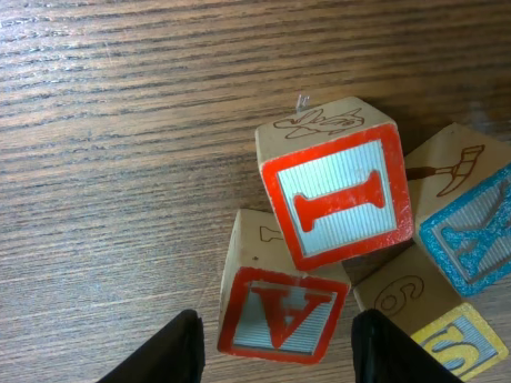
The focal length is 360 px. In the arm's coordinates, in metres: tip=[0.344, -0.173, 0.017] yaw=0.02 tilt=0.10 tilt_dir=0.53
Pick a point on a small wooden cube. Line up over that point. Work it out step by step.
Small wooden cube: pixel (329, 149)
Going straight down, the gripper lands at: (280, 328)
Offset right in the image ~ 0.010 m
Offset up in the image ~ 0.050 m
Image right, in the arm's axes = (cos(yaw), sin(yaw)) = (cos(0.02), sin(0.02)) = (1.000, 0.020)
Image up, in the arm's axes = (-sin(yaw), cos(yaw)) = (-0.020, 1.000)
Move = offset right * image right + offset up * image up = 0.010 * (1.000, 0.020) + 0.050 * (-0.020, 1.000) = (0.009, 0.050) m
Goal = tip + move = (0.344, -0.173) + (0.009, 0.050) = (0.353, -0.123) m
Length of the move = sqrt(0.009**2 + 0.050**2) = 0.051 m
Lined up before moving (within 0.02 m)? 0.051 >= 0.02, so no
